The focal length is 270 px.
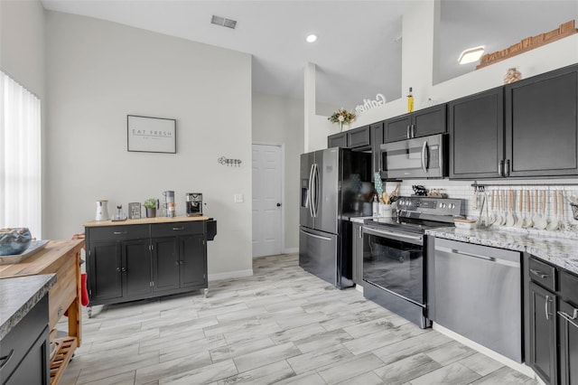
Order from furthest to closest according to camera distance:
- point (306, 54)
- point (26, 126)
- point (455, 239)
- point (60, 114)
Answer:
1. point (306, 54)
2. point (60, 114)
3. point (26, 126)
4. point (455, 239)

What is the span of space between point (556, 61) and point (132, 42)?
441 cm

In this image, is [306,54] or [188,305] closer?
[188,305]

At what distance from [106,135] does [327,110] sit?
13.9 ft

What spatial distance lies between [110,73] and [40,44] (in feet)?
2.15

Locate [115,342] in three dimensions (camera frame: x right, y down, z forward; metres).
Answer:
(-1.50, 1.29, 2.33)

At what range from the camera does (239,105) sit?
4.05 meters

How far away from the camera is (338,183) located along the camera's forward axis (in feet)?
11.5

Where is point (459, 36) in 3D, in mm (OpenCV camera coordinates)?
(2207, -2019, 3496)

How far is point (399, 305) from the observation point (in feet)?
8.97

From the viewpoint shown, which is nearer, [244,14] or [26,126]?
[26,126]

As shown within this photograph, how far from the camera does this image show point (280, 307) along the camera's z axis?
9.82ft

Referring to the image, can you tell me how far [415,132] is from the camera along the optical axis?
2879mm

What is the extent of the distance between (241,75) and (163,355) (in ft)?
11.8

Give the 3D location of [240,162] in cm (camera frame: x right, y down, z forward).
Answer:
(-73, -46, 406)

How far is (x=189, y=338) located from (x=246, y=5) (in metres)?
3.46

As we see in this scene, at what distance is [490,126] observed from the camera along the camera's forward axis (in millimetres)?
2271

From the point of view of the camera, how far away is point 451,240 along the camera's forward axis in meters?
2.26

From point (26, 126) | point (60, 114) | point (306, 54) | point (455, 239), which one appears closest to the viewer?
point (455, 239)

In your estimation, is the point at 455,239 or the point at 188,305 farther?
the point at 188,305

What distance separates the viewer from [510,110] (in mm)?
2146

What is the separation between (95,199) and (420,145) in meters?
3.78

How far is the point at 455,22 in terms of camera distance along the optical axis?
3219mm
